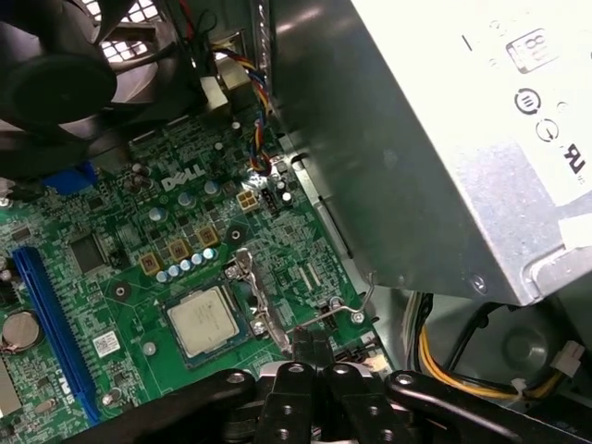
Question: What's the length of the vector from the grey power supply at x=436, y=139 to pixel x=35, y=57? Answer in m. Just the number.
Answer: 0.121

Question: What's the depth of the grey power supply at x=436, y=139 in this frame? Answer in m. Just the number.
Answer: 0.085

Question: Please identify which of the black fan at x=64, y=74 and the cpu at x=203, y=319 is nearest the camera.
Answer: black fan

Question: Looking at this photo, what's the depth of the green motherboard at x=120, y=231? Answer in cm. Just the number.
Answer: 22.2

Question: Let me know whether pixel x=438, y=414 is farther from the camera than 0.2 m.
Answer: no

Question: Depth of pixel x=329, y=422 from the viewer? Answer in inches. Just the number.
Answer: 4.1

